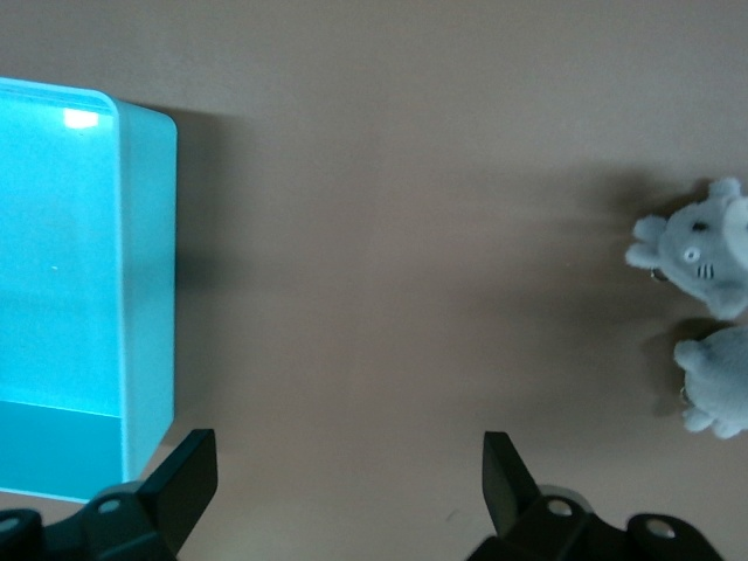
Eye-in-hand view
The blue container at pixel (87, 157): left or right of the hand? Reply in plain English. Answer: For alignment with the blue container, the direction of travel is left.
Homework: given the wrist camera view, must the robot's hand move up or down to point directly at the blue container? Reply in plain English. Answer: For the jaws to point directly at the blue container, the camera frame direction is up.
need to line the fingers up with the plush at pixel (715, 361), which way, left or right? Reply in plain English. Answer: Relative to the end effector, the plush at pixel (715, 361) falls on the right.
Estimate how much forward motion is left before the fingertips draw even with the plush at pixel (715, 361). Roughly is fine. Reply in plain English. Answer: In the pointing direction, the distance still to close between the jaws and the plush at pixel (715, 361) is 21 cm.
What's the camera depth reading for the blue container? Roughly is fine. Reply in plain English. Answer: The blue container appears at a camera distance of 38 cm.
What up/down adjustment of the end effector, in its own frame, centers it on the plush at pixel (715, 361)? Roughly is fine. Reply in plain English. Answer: The gripper's vertical error to the plush at pixel (715, 361), expressed in its own frame, is 2 cm down.
